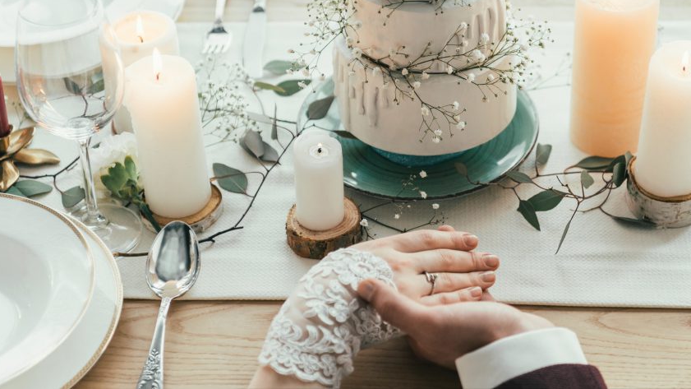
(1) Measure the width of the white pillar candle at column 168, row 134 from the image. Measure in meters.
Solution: 0.061 m
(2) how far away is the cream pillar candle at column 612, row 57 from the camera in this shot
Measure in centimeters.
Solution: 147.6 cm
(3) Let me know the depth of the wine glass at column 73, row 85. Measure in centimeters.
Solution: 135.6 cm
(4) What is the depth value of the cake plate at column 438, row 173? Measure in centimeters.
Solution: 147.9 cm
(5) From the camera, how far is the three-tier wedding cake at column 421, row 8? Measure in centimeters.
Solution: 137.7 cm
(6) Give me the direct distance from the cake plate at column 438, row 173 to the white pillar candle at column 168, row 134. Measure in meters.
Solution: 0.271 m
